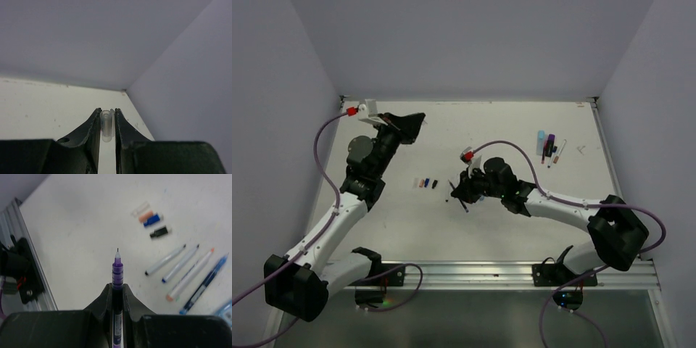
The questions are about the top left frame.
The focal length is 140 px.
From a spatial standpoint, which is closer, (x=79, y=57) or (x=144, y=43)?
(x=79, y=57)

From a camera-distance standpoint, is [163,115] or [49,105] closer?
[49,105]

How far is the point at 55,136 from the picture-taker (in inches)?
17.61

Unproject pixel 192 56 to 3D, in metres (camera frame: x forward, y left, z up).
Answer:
(0.773, -0.412, 0.177)

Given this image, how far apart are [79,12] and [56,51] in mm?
176

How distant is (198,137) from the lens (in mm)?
717

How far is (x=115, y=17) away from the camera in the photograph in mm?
550

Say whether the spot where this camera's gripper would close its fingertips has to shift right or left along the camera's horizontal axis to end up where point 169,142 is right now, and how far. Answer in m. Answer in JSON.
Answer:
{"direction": "right", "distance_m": 0.021}

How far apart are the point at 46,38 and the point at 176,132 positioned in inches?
30.48

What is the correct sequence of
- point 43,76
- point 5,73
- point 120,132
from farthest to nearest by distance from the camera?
point 43,76 > point 5,73 > point 120,132

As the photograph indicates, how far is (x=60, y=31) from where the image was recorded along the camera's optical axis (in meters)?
0.49

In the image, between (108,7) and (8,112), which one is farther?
(108,7)

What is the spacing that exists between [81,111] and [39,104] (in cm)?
16.4

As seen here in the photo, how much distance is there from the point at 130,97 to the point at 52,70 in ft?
1.89

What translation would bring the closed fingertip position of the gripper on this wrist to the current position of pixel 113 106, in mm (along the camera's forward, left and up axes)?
(606, 18, -73)

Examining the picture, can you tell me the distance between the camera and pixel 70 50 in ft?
1.87

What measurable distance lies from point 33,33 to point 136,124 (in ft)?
2.04

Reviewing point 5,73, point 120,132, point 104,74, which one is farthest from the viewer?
point 104,74

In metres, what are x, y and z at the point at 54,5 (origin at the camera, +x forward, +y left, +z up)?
(0.422, 0.194, 0.248)

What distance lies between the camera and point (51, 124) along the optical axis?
1.528ft

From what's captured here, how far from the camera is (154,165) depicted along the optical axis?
0.101 ft

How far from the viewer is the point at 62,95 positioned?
0.58 meters

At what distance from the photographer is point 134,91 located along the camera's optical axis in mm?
1010

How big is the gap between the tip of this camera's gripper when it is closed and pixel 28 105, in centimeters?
42.5

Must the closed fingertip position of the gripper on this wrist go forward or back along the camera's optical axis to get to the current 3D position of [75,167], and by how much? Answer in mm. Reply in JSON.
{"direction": "back", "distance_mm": 95}

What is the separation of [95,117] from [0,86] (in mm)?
484

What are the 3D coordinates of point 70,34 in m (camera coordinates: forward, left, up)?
(0.517, 0.174, 0.198)
